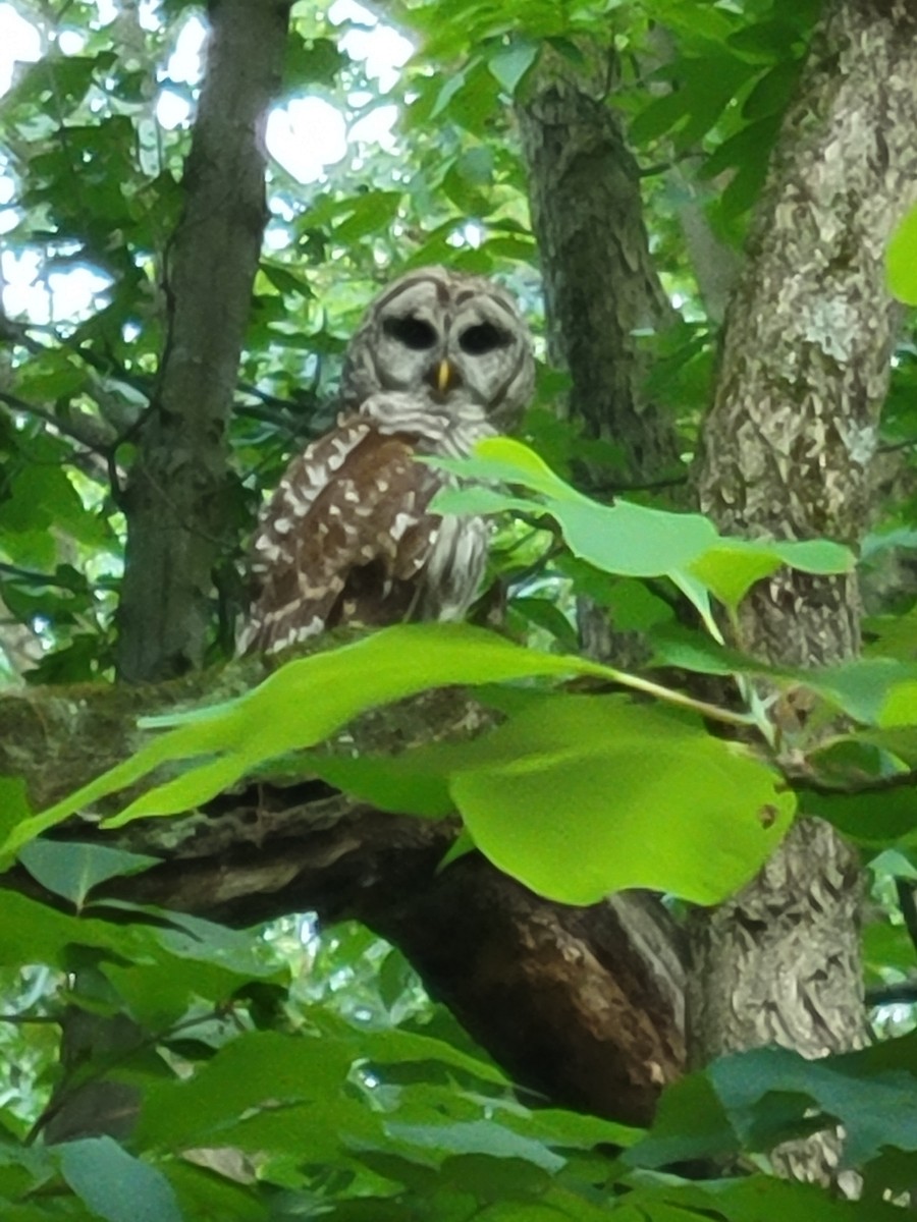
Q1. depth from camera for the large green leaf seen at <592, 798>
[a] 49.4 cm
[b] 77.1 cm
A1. b

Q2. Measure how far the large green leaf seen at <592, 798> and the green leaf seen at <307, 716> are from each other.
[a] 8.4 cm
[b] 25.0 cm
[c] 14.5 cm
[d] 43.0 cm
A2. a

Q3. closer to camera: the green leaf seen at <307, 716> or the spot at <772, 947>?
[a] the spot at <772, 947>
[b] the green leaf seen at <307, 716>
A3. b

